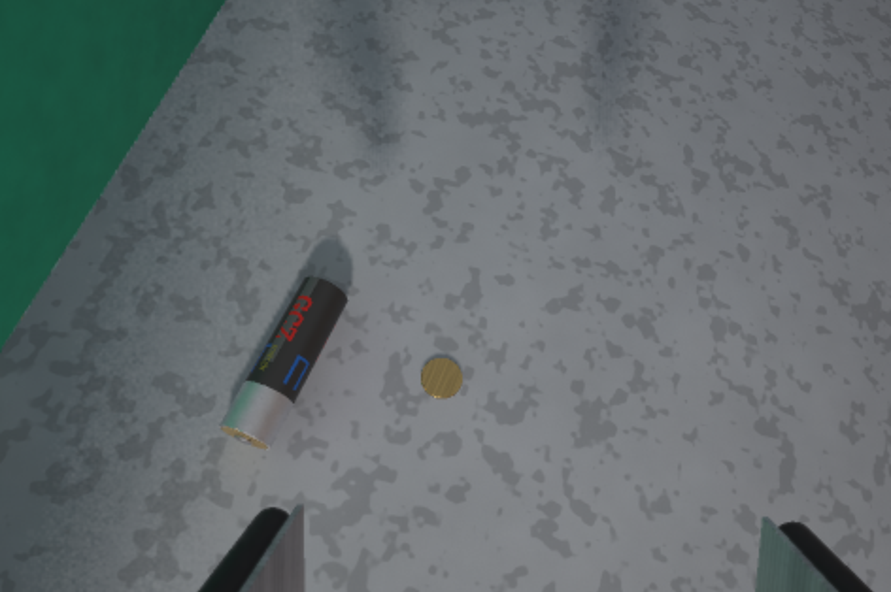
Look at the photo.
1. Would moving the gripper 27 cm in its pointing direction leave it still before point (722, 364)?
no
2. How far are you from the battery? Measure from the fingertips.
15.7 cm
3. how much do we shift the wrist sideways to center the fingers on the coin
2.9 cm to the left
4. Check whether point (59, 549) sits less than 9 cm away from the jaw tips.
no
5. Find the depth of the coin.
28.3 cm
